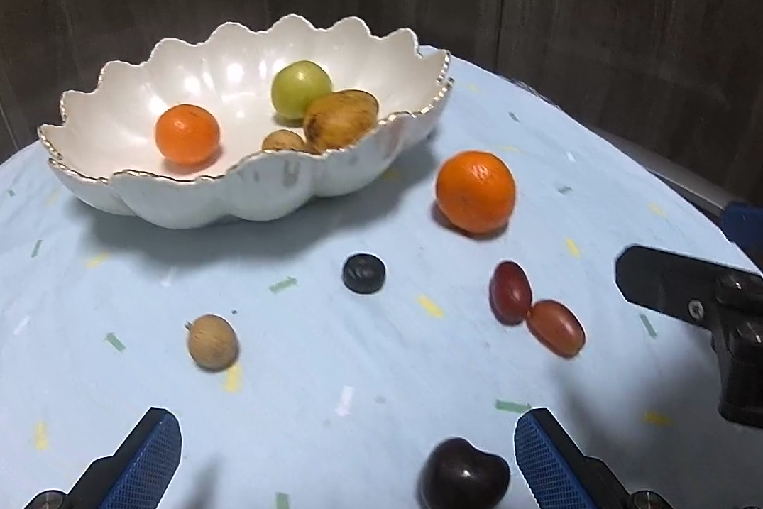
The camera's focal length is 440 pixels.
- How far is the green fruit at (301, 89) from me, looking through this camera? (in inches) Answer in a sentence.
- From the lens, the green fruit at (301, 89) is about 11.5 inches away.
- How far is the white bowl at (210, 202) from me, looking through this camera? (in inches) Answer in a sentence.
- From the lens, the white bowl at (210, 202) is about 7.6 inches away.
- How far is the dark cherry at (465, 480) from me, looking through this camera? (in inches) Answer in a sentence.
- From the lens, the dark cherry at (465, 480) is about 4.9 inches away.
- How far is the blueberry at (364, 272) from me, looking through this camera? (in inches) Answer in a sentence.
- From the lens, the blueberry at (364, 272) is about 8.1 inches away.
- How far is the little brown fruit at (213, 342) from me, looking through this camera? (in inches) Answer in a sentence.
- From the lens, the little brown fruit at (213, 342) is about 6.8 inches away.
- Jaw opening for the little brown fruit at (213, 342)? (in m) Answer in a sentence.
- Edge to edge, the little brown fruit at (213, 342) spans 0.022 metres.
